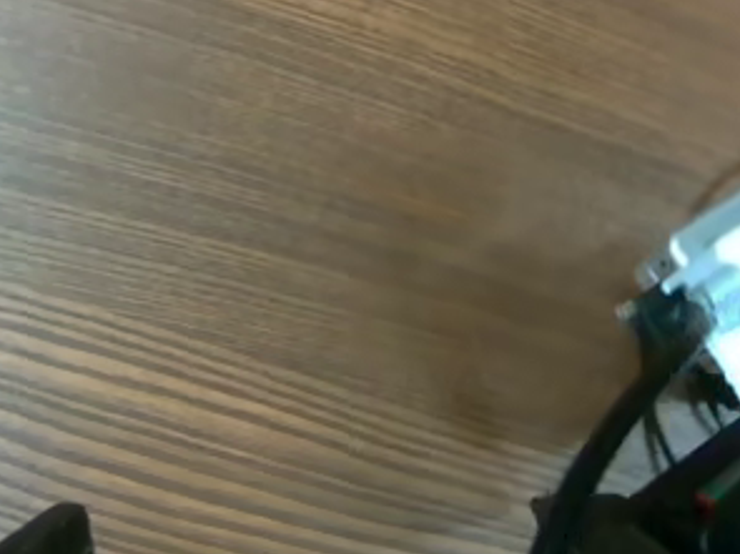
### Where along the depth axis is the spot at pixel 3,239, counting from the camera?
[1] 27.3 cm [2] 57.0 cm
1

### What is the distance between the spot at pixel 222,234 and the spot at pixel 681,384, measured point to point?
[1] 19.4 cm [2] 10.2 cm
1

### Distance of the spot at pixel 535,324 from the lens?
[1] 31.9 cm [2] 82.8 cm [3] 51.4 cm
1

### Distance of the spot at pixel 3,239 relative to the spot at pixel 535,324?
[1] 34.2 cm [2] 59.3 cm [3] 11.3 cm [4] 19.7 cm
4

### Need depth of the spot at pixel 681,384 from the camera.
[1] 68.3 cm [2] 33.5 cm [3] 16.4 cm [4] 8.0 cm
2

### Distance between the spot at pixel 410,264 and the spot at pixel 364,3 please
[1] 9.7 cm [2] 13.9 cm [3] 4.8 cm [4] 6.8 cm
1

